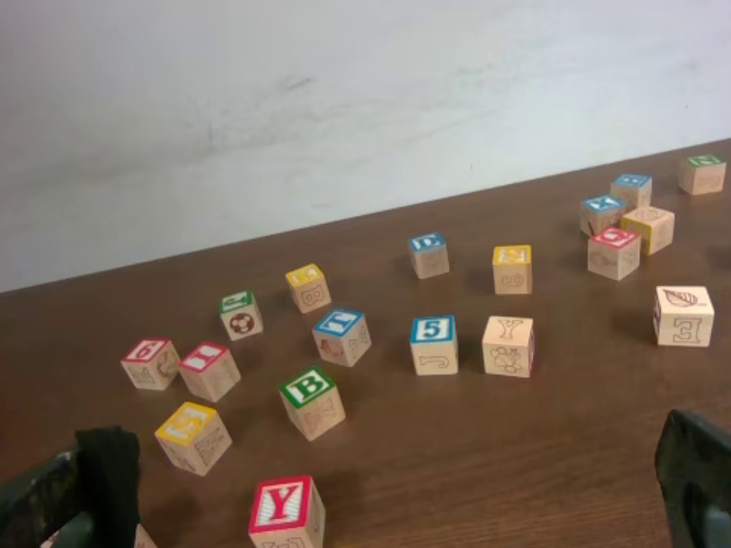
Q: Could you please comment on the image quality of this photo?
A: The image is slightly soft, but the main objects are still easy to make out.
Q: Measure the white wall located at x=351, y=92 to the surface at x=270, y=95, straight line.
A: 89 mm
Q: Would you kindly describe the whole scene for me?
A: Many wooden toy blocks with letters, numbers and pictures are scattered across a dark brown wooden surface. Some have red, blue, green or yellow borders on their faces. A pale wall stands behind them, and dark gripper fingers show at the lower left and right edges.
Q: The surface at x=474, y=114 farther than the surface at x=17, y=518 by?
A: 504 mm
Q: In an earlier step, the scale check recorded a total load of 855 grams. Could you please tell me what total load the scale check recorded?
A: The scale check recorded a total load of 855 grams.
Q: Which is farther away in this picture, the surface at x=197, y=344 or the white wall located at x=351, y=92?
A: the white wall located at x=351, y=92
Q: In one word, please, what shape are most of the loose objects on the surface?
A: Cube
